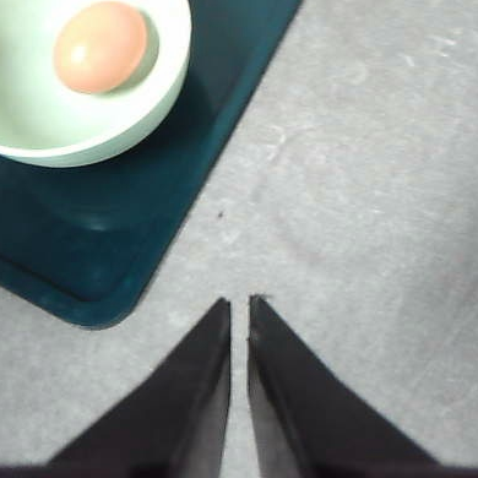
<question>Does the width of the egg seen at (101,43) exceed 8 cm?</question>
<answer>No.</answer>
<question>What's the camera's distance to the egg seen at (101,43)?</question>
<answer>30.1 cm.</answer>
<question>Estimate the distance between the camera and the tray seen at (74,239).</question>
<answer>30.1 cm.</answer>
